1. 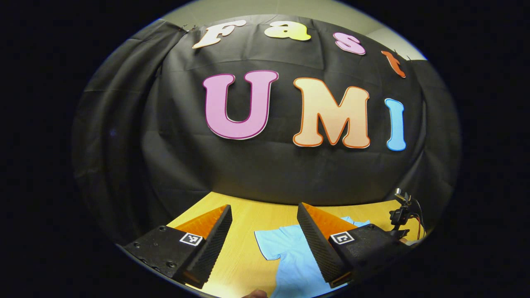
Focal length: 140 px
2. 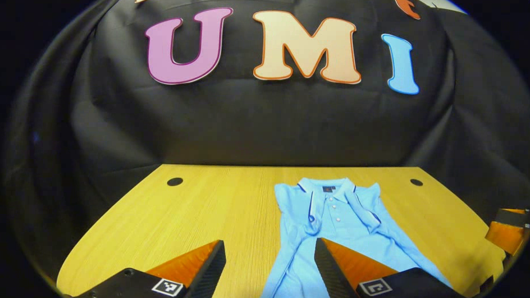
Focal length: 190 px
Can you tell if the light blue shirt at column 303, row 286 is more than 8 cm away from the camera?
yes

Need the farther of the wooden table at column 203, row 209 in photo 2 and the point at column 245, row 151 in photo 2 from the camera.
point at column 245, row 151 in photo 2

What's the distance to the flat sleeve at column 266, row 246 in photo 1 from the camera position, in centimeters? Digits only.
30

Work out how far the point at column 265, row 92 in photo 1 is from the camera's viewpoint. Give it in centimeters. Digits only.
43

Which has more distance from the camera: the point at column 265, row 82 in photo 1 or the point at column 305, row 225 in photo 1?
point at column 265, row 82 in photo 1

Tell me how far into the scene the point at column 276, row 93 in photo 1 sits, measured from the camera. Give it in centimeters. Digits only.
44

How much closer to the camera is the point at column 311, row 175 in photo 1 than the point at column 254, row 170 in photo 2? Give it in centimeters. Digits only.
10

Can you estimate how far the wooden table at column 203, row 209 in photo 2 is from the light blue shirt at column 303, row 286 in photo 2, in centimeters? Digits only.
29

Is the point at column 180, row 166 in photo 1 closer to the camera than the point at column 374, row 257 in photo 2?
no

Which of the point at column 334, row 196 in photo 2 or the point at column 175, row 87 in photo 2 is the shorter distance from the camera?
point at column 334, row 196 in photo 2

